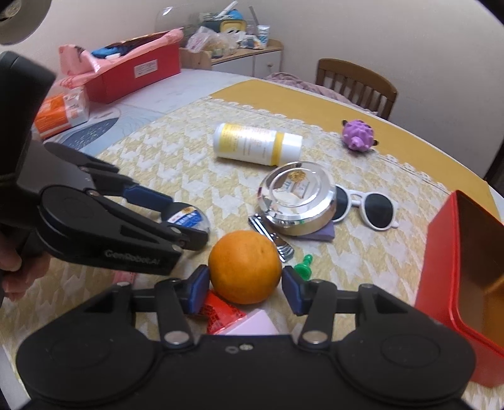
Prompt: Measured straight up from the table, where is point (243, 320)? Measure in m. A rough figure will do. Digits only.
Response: 0.02

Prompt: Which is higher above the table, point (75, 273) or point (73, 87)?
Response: point (73, 87)

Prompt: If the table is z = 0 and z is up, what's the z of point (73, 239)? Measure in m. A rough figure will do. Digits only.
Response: 0.11

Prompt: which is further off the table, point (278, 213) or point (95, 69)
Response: point (95, 69)

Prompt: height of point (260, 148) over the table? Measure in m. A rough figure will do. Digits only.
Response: 0.03

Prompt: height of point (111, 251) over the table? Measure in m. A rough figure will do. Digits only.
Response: 0.09

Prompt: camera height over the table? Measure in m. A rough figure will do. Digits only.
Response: 0.18

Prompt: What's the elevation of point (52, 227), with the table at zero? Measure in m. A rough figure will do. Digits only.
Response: 0.12

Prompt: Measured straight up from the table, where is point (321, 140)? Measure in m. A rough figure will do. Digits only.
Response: 0.00

